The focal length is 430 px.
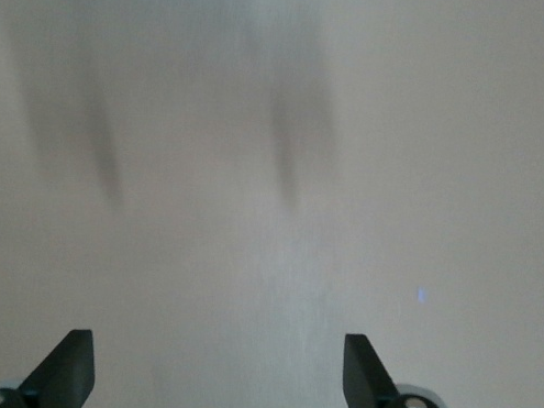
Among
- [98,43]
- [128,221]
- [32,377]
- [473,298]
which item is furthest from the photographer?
[473,298]

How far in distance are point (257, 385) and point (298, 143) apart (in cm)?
14.8

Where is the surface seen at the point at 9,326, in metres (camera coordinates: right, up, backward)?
(-0.155, -0.072, -0.243)

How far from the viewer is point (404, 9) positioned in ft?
0.725

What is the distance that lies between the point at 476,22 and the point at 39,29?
22.7 centimetres

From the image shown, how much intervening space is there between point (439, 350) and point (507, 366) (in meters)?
0.045

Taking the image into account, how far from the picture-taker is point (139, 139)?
225mm

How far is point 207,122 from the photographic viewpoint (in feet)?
0.741

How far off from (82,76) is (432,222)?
0.207 metres

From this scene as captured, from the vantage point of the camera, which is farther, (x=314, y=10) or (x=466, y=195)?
(x=466, y=195)

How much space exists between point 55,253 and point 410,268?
204 mm

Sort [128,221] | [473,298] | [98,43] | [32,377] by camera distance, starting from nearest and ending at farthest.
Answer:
1. [32,377]
2. [98,43]
3. [128,221]
4. [473,298]

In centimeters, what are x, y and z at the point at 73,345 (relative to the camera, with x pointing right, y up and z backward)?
(-6.4, -4.6, -13.3)

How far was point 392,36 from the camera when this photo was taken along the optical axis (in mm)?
223

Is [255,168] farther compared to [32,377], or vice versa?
[255,168]

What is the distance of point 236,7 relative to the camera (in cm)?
21.5

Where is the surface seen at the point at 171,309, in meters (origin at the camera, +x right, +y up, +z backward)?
(-0.059, -0.062, -0.247)

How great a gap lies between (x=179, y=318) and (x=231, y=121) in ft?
0.387

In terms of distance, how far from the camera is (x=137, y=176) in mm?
229

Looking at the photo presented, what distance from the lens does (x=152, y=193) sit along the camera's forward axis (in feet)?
0.761

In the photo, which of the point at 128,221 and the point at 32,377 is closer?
the point at 32,377

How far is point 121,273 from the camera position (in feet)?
0.789

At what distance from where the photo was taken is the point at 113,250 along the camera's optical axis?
237mm
